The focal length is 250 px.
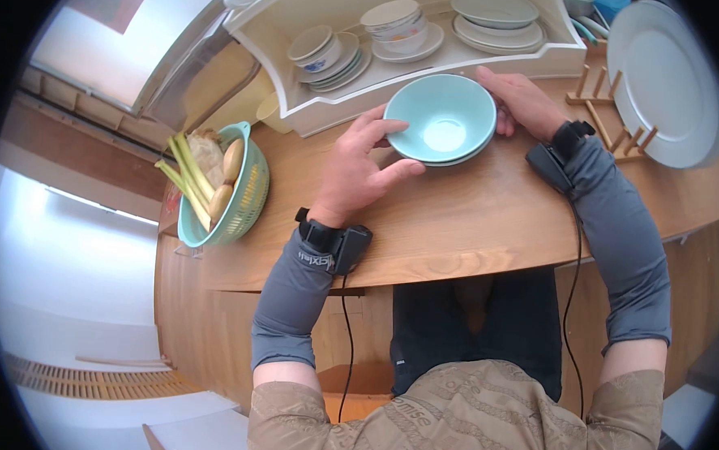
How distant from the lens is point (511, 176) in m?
0.284

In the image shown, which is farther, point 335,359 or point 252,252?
point 335,359

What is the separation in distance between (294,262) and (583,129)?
1.345 feet

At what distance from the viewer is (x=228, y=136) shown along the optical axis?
1.514 ft

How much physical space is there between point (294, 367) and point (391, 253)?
20.9 cm

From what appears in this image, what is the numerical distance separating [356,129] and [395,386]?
1.771ft

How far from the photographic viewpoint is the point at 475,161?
312 millimetres

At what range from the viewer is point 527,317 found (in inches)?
16.88

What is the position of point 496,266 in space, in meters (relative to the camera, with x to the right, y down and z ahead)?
(0.169, 0.049, 0.271)

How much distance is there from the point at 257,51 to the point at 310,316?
0.495 meters

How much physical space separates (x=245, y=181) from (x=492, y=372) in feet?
1.745

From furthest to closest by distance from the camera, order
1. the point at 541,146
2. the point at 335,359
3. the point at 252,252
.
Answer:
the point at 335,359 > the point at 252,252 > the point at 541,146

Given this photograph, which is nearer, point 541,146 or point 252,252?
point 541,146

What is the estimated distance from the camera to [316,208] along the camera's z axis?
1.037 ft

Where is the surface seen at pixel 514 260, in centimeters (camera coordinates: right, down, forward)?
(19.3, 4.2, 26.4)

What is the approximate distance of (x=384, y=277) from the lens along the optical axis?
33.1cm

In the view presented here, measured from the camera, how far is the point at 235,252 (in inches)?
20.12

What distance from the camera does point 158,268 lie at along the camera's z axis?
287.1 centimetres

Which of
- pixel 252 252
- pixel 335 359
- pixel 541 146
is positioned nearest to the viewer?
pixel 541 146

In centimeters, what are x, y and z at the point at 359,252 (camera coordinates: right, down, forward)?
(-0.1, 3.6, 32.2)

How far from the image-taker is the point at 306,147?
18.86 inches

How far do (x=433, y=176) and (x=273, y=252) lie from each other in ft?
1.034
